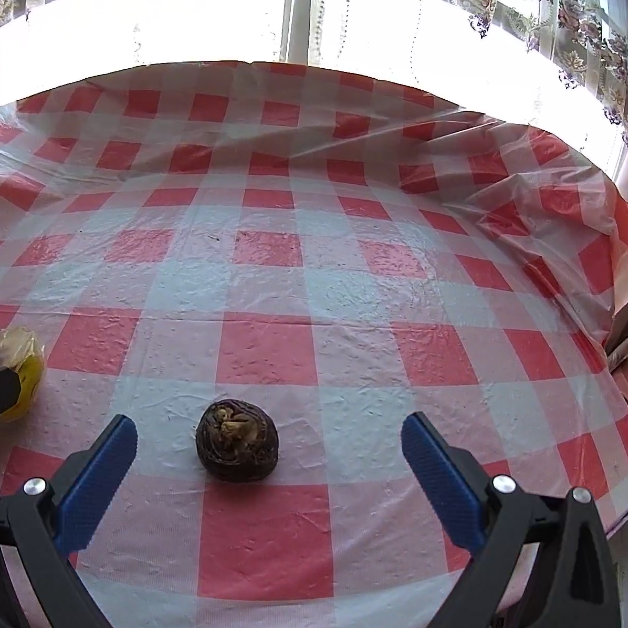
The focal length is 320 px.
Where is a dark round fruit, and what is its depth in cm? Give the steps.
Location: (237, 438)
Edges: (195, 440), (278, 440)
Apparent size = 278 - 195 = 83 px
Real size ~ 3.6 cm
Depth = focal length * real size / apparent size = 320 * 3.6 / 83 = 13.9 cm
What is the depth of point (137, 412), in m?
0.156
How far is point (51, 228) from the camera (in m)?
0.294
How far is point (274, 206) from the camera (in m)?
0.336
